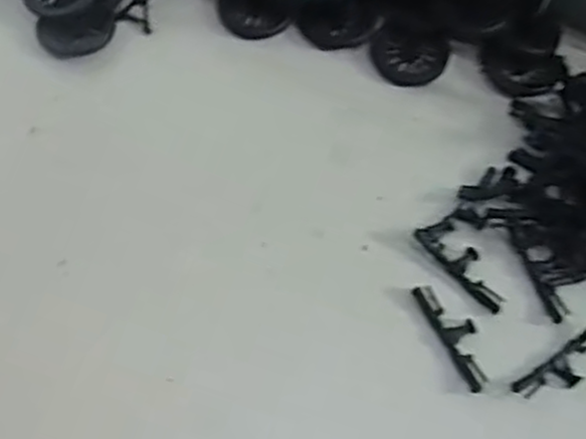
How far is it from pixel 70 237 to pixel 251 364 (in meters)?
0.097

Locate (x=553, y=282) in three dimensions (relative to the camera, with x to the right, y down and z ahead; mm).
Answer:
(113, 28, 346)

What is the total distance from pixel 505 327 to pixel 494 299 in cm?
1.3

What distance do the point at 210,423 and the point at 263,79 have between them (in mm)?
165

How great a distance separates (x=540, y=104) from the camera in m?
0.377

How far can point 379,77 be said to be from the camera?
15.37 inches

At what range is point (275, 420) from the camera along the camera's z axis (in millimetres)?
336

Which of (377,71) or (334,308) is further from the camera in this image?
(377,71)

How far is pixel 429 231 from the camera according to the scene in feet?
1.151

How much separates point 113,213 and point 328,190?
0.097 meters

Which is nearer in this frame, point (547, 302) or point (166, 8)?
point (547, 302)

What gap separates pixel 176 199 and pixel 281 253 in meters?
0.054

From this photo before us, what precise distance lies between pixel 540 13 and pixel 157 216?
0.693 feet

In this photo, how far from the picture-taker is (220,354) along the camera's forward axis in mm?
345

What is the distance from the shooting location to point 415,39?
15.51 inches

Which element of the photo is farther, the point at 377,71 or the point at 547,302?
the point at 377,71

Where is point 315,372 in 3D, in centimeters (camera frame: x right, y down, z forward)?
(0.9, 6.6, 34.1)

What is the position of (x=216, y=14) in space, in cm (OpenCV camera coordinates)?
(-3.8, -10.2, 40.0)

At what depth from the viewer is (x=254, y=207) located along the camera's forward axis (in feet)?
1.190

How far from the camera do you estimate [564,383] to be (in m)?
0.328

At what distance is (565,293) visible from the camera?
343mm
